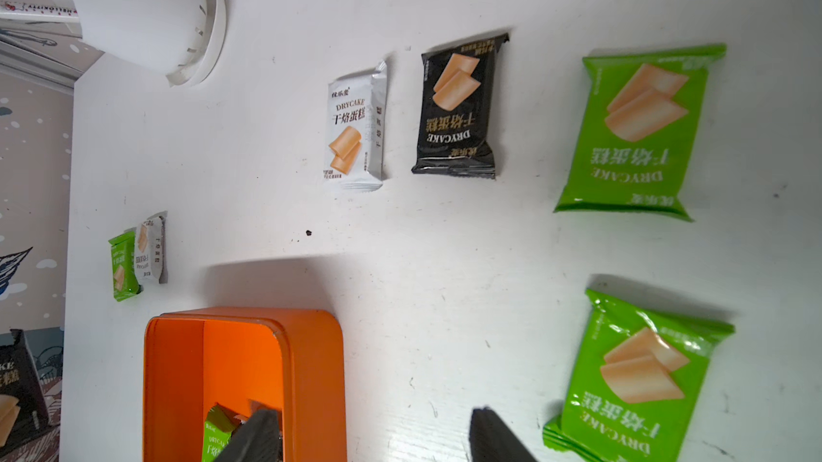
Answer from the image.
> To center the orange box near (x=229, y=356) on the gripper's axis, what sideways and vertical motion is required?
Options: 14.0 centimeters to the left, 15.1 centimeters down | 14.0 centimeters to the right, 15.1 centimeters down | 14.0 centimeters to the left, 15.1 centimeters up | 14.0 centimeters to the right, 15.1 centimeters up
14.0 centimeters to the left, 15.1 centimeters down
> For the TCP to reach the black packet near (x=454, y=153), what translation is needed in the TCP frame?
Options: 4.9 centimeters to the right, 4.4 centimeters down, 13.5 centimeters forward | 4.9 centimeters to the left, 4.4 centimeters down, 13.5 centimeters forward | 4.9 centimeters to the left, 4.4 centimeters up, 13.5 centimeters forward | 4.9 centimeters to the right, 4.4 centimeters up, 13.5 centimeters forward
4.9 centimeters to the right, 4.4 centimeters up, 13.5 centimeters forward
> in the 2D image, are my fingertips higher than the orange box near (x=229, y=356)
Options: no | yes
no
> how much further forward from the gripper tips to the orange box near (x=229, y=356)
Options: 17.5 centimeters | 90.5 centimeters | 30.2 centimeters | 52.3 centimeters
17.5 centimeters
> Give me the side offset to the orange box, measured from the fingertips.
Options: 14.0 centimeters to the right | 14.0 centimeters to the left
14.0 centimeters to the left
